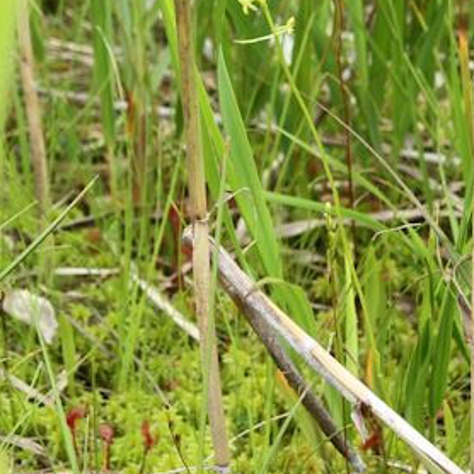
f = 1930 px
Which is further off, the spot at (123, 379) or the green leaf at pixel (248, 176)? I'd go with the spot at (123, 379).
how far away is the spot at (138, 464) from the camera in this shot Close to 67.7 centimeters.
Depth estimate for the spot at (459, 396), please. Its depth is about 69.9 centimeters.
